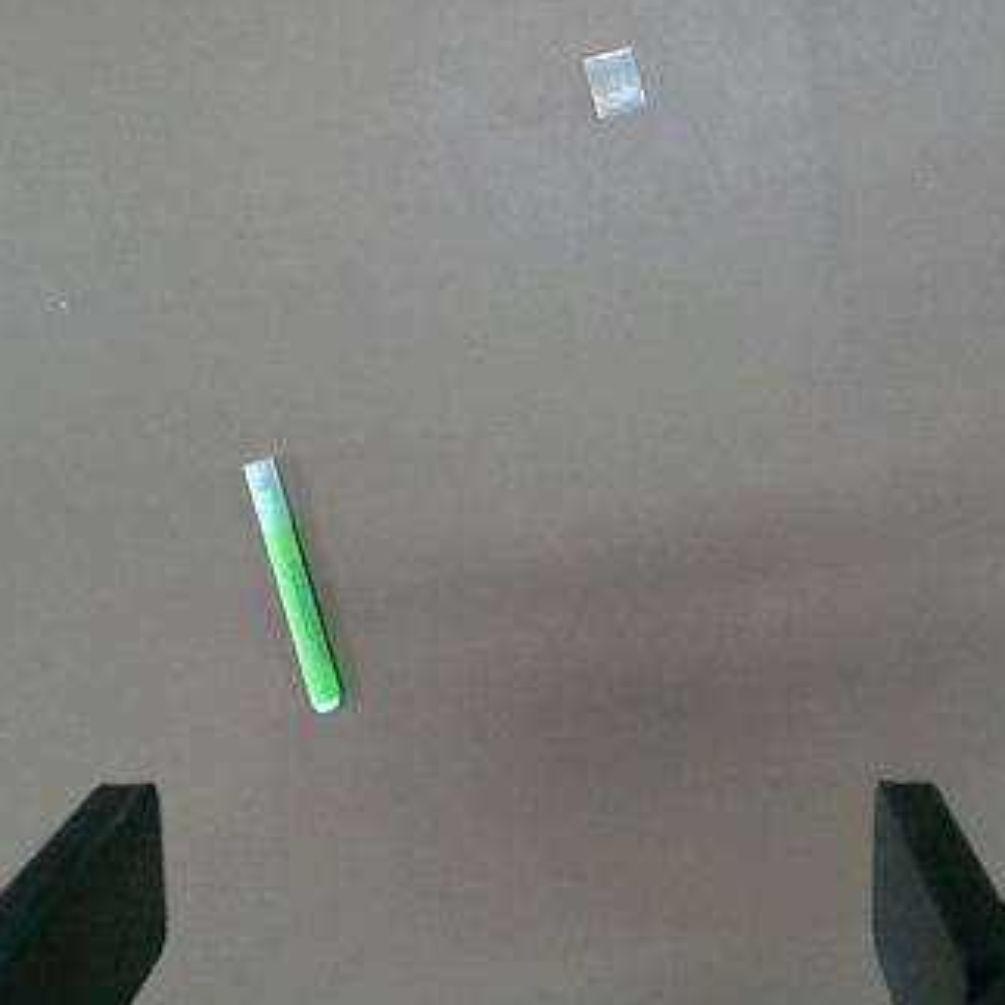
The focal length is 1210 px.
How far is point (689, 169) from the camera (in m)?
0.58
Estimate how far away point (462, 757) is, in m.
0.61
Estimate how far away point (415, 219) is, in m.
0.59
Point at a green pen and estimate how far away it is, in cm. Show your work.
Position in the image: (294, 583)
Opposite edges: (259, 459), (331, 710)
Apparent span = √((331 - 259)² + (710 - 459)²) = 261 px
Physical span ≈ 13.4 cm
Depth = focal length × physical span / apparent span = 1210 × 13.4 / 261 = 62.1 cm
